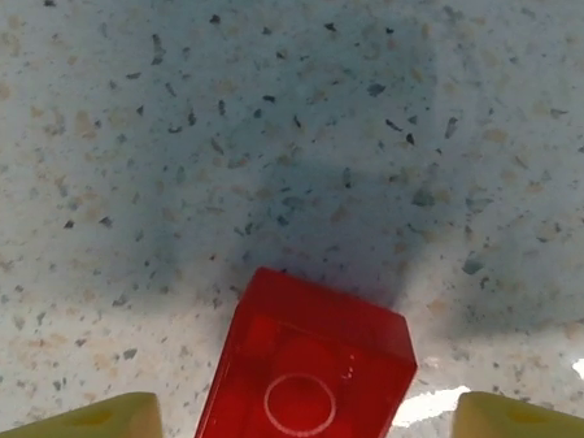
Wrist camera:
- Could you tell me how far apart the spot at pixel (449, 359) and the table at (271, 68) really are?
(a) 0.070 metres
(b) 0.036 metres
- a
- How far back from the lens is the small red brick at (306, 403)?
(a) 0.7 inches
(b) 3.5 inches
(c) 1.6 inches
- b
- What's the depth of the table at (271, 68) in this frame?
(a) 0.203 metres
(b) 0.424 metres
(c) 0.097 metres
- c
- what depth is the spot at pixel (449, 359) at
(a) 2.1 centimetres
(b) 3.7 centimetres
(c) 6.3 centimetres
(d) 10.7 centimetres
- d
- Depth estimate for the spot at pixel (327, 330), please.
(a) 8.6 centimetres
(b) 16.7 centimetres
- a
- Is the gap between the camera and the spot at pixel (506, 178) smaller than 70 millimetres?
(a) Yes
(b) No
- b
